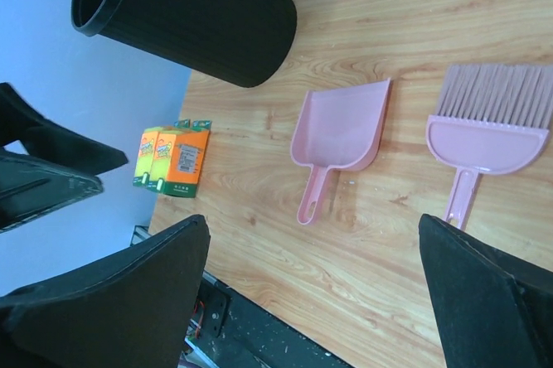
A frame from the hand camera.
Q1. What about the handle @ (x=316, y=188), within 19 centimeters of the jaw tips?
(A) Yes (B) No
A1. (B) No

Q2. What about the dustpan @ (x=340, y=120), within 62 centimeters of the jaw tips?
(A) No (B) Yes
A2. (B) Yes

